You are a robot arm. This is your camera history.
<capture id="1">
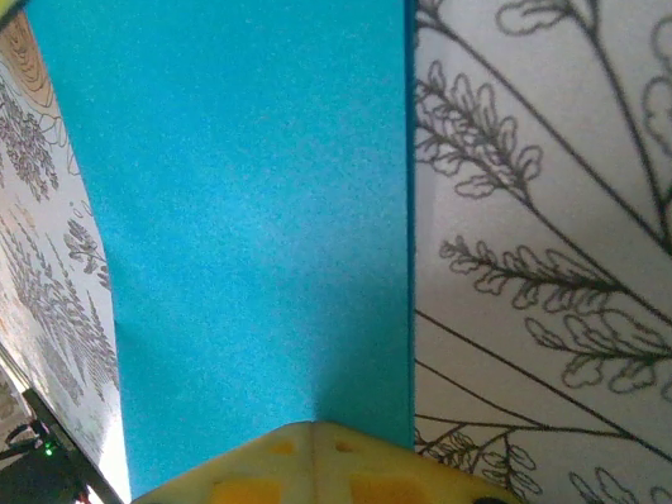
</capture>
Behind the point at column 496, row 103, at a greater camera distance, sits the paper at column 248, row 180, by 3 centimetres.
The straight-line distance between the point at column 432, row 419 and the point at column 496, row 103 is 4 centimetres.
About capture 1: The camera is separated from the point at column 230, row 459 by 7 centimetres.
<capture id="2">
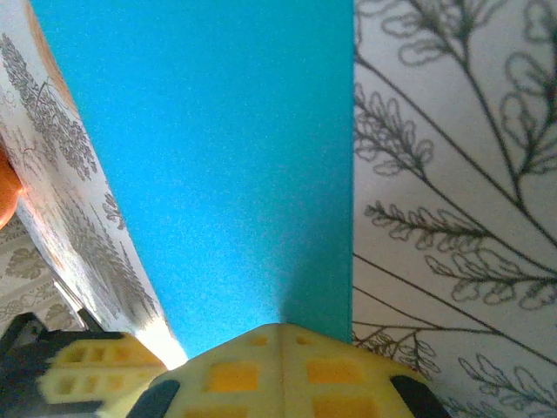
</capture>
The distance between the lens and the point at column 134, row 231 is 14 centimetres.
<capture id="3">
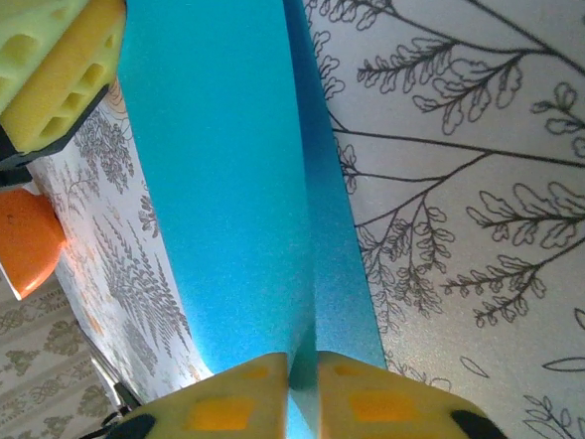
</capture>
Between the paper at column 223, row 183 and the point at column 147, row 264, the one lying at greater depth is the point at column 147, row 264.
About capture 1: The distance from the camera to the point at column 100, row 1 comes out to 8 centimetres.
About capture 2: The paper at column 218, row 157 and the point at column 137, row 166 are 5 centimetres apart.
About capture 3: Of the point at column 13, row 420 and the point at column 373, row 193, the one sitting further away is the point at column 13, row 420.
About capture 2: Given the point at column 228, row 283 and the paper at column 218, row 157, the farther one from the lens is the point at column 228, row 283.
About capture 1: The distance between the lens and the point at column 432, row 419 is 7 centimetres.
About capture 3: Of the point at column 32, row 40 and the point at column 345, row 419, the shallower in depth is the point at column 345, row 419.
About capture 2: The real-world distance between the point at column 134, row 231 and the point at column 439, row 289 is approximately 13 centimetres.
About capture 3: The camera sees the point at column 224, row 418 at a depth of 7 centimetres.
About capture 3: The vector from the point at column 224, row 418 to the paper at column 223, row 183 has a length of 6 centimetres.
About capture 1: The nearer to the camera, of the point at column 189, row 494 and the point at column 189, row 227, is the point at column 189, row 494.
